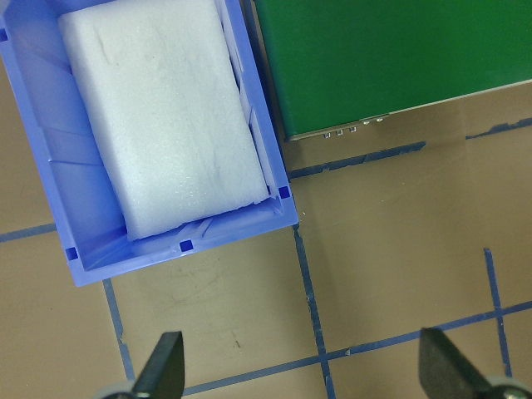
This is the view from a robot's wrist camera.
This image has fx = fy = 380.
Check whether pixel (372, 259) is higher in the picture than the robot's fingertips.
Yes.
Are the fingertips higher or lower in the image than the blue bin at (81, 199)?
In the image, the fingertips appear lower than the blue bin at (81, 199).
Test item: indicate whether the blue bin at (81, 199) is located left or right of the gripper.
Looks like left.
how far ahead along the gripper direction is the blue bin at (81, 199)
The blue bin at (81, 199) is 205mm ahead.
